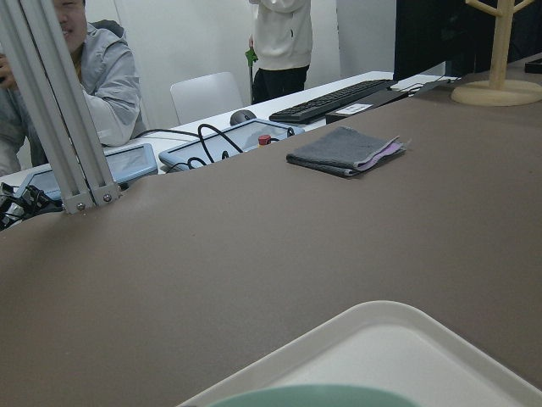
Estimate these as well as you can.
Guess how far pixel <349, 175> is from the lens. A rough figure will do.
Close to 49 centimeters.
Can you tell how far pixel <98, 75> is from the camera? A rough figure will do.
Its depth is about 117 centimeters.
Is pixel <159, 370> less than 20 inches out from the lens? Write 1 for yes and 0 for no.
1
